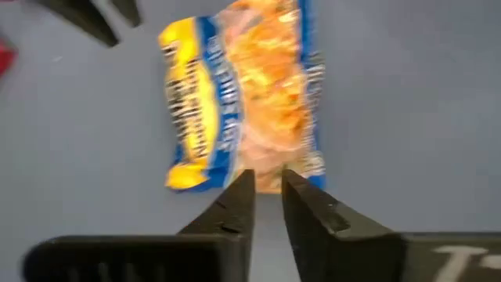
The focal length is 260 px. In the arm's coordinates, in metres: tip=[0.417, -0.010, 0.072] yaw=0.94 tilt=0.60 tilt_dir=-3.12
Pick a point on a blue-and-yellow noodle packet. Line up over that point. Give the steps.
Blue-and-yellow noodle packet: pixel (244, 77)
Going straight down, the gripper lands at: (302, 177)
Offset right in the picture ≈ -0.025 m
Offset up in the picture ≈ 0.058 m
Picture right, in the arm's axes = (cos(yaw), sin(yaw)) = (cos(0.94), sin(0.94)) = (0.590, 0.808)
Picture up, in the arm's axes = (-sin(yaw), cos(yaw)) = (-0.808, 0.590)
Move = offset right · picture right + offset up · picture up = -0.025 · (0.590, 0.808) + 0.058 · (-0.808, 0.590) = (-0.062, 0.014) m
Goal = tip + move = (0.417, -0.010) + (-0.062, 0.014) = (0.355, 0.004) m
Distance to move = √((-0.062)² + 0.014²) = 0.064 m
Already lined up (within 0.02 m)? 0.064 ≥ 0.02, so no
